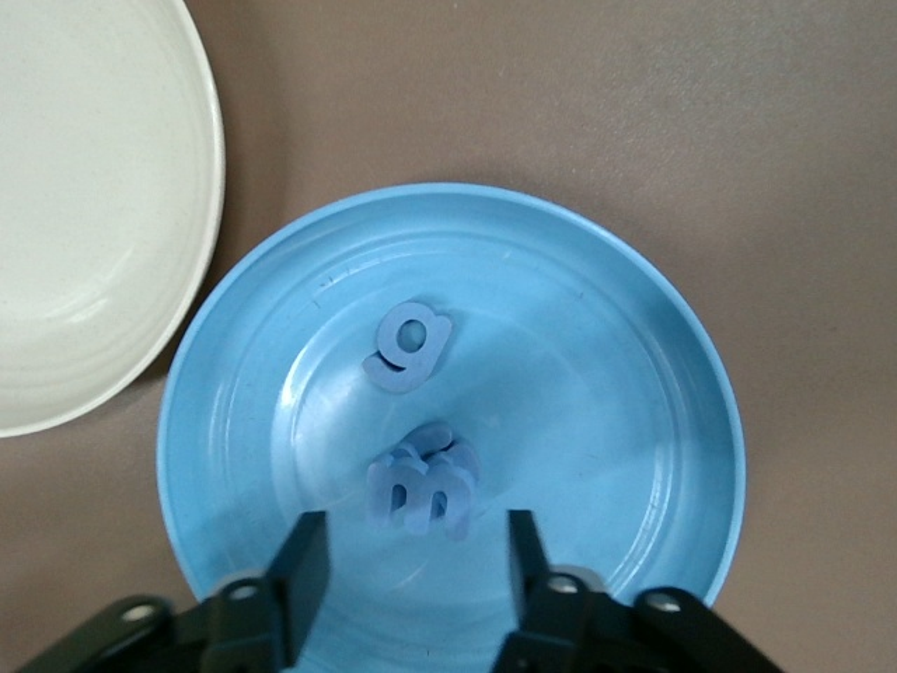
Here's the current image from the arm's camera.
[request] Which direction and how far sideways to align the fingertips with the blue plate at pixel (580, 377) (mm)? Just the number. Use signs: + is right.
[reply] +58
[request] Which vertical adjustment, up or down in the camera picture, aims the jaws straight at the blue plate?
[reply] up
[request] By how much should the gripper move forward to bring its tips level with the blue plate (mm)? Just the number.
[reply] 36
